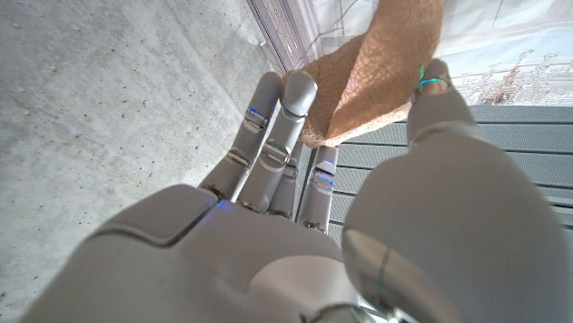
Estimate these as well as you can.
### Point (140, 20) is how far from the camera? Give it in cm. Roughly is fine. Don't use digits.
Forty-eight centimetres

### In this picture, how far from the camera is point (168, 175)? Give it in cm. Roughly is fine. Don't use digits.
Fifty-seven centimetres

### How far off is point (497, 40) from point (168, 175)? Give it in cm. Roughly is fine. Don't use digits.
Eighty-nine centimetres

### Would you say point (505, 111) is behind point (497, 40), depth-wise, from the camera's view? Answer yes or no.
Yes

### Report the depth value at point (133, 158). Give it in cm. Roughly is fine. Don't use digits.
Forty-nine centimetres

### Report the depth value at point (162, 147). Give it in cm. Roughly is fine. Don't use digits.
Fifty-five centimetres

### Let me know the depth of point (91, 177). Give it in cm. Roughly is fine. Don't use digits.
Forty-two centimetres

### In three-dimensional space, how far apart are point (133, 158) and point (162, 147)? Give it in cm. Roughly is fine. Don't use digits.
Seven centimetres

